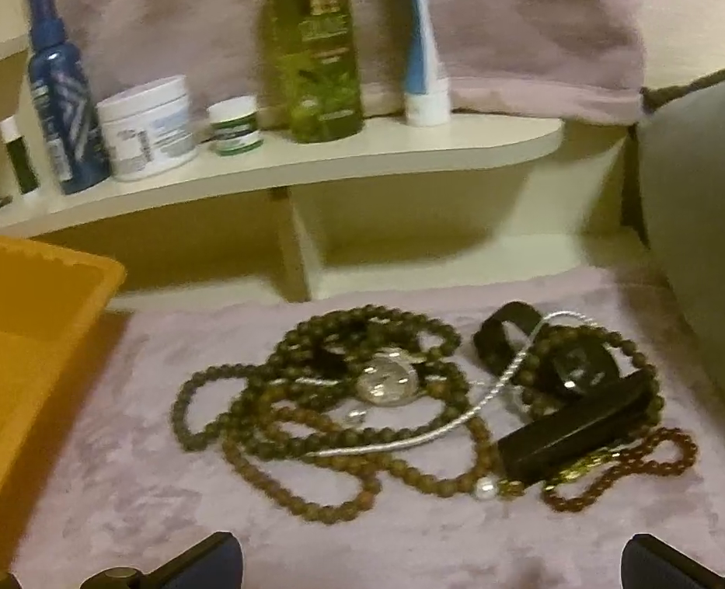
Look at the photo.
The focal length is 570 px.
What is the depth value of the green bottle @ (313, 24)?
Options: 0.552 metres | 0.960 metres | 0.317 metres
0.317 metres
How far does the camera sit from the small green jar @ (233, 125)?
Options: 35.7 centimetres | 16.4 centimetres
35.7 centimetres
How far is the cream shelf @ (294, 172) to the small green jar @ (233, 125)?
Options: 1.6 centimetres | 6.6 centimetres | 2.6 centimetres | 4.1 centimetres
6.6 centimetres
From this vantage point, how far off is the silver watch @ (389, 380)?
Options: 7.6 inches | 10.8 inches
10.8 inches
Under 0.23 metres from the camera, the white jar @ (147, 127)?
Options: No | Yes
No
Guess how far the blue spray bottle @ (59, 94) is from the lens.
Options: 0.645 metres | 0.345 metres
0.345 metres
